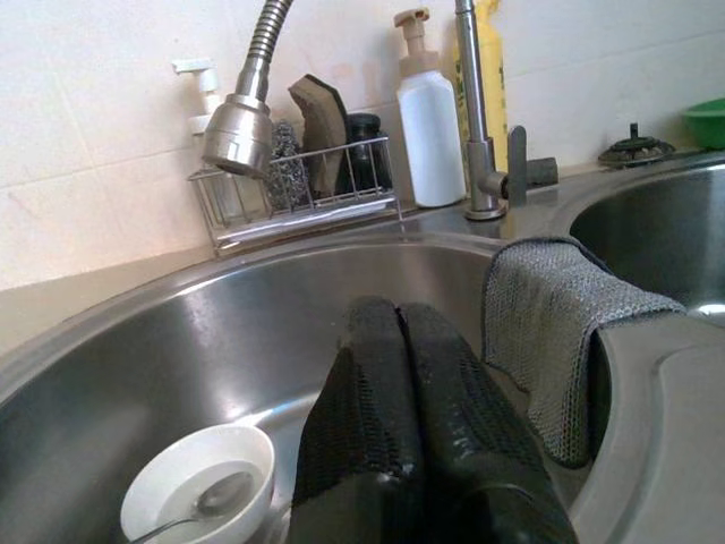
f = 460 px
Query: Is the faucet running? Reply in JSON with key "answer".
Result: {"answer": "no"}
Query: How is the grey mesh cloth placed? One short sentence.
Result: It is draped over the divider between the two sink basins.
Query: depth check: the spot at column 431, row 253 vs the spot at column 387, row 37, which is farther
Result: The spot at column 387, row 37, I'd say.
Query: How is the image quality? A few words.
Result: Slightly soft and grainy
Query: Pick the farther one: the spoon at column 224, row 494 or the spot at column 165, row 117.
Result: My answer is the spot at column 165, row 117.
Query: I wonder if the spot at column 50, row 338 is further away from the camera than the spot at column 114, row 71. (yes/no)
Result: no
